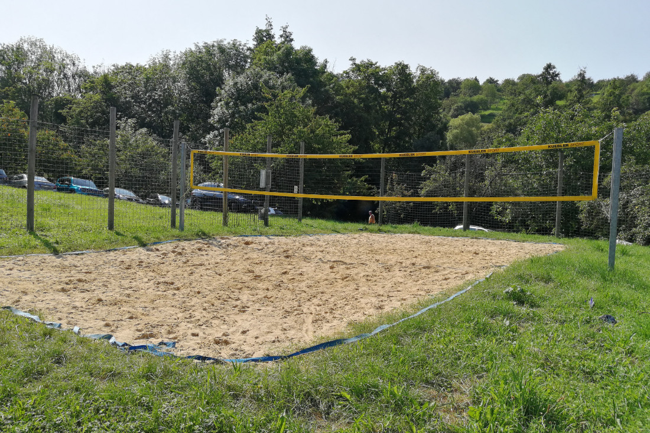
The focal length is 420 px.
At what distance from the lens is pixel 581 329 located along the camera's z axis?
9.89 ft

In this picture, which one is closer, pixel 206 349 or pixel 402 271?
pixel 206 349

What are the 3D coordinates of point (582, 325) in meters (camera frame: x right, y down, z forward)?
(1.91, 0.81, 3.15)

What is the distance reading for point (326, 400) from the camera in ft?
7.31

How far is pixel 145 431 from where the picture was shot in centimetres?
196

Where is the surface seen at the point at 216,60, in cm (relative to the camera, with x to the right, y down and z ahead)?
(-839, -1207, 3284)

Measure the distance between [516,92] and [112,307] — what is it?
4504 cm

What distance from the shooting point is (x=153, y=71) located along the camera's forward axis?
33375mm

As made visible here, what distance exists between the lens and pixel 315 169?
1429cm

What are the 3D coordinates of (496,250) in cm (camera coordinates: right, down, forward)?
(283, 57, 703)

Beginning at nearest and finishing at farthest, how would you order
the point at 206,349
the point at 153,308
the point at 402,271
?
the point at 206,349, the point at 153,308, the point at 402,271

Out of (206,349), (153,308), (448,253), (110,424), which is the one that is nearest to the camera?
(110,424)

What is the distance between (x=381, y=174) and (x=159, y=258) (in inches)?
243

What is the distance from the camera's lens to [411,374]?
2441 millimetres

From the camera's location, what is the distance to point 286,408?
2170mm

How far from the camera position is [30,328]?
302 cm

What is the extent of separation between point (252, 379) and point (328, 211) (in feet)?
49.9

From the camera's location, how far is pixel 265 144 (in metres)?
15.2

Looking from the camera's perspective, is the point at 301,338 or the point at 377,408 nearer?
the point at 377,408

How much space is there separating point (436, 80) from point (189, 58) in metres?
18.0

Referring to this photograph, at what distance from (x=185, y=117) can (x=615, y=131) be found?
1133 inches

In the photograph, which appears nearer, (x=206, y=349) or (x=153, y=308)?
(x=206, y=349)

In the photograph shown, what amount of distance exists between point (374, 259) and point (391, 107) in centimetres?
2406
